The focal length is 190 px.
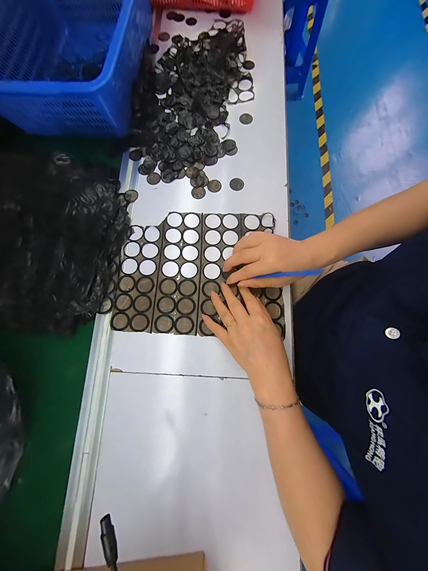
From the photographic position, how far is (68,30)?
0.455 meters

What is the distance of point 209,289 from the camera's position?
1.110ft

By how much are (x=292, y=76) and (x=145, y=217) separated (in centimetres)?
162.8

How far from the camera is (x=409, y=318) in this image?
187 mm

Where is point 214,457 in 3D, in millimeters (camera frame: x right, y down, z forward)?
(0, 335, 371)

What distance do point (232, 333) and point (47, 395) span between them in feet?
1.218

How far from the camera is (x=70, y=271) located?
31.8 cm

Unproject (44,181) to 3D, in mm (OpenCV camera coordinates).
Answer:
(-299, -183, 335)

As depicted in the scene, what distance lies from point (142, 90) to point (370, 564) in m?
0.771

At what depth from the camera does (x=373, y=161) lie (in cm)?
121.7

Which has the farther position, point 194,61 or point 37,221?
point 194,61

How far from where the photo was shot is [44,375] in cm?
35.4

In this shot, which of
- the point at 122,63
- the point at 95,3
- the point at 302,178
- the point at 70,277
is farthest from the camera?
the point at 302,178

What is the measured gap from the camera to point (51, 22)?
44.7 cm

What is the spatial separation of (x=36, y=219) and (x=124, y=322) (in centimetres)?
23.2

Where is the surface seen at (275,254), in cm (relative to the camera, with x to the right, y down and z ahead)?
(8.8, -4.5, 27.3)

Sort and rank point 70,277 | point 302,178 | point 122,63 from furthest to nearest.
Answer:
point 302,178
point 122,63
point 70,277

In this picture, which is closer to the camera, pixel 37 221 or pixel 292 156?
pixel 37 221

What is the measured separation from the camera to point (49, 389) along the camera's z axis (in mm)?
360

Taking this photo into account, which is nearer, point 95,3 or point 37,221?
point 37,221

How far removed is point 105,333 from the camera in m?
0.327

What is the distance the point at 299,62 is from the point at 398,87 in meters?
0.759

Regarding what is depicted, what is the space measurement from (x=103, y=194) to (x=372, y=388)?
1.529 ft
